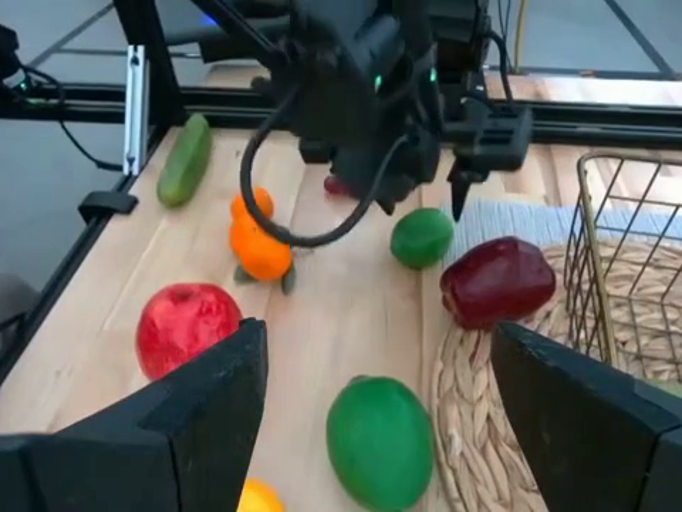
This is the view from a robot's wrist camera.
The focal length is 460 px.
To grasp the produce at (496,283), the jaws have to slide right.
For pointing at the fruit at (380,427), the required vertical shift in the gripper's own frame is down.
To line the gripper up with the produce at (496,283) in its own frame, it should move 0.104 metres right and 0.084 metres down.
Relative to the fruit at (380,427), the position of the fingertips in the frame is higher.
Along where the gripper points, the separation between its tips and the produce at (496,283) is 0.223 metres.
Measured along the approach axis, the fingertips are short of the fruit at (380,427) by 0.127 metres.
